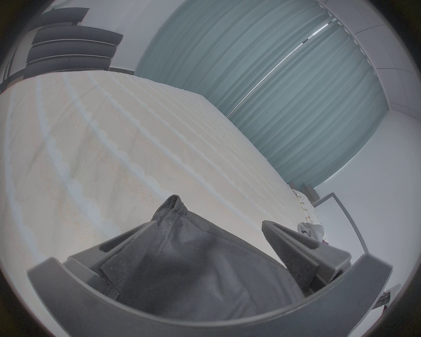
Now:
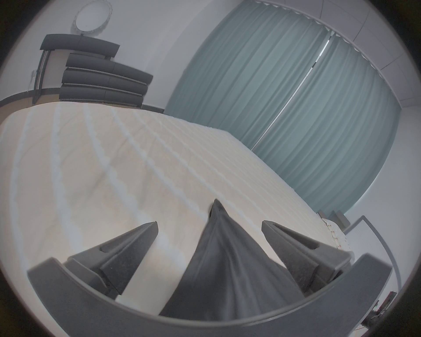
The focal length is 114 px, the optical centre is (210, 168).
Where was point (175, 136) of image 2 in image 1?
[131, 95]
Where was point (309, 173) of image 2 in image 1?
[284, 145]
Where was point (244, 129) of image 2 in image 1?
[221, 94]
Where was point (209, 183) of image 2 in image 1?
[164, 144]
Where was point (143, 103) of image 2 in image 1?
[110, 66]
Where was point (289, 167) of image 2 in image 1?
[265, 137]
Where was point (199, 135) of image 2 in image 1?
[164, 94]
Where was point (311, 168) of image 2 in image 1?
[286, 140]
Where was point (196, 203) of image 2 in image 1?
[142, 167]
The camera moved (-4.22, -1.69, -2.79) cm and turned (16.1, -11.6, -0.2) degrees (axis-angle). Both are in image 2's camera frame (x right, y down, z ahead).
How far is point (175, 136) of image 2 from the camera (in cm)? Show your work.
In image 1: (131, 95)
Lens distortion: too large to triangulate
Estimated depth: about 34.5 cm
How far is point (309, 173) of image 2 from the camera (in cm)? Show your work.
In image 1: (284, 145)
Lens distortion: too large to triangulate
Estimated depth: about 113.0 cm
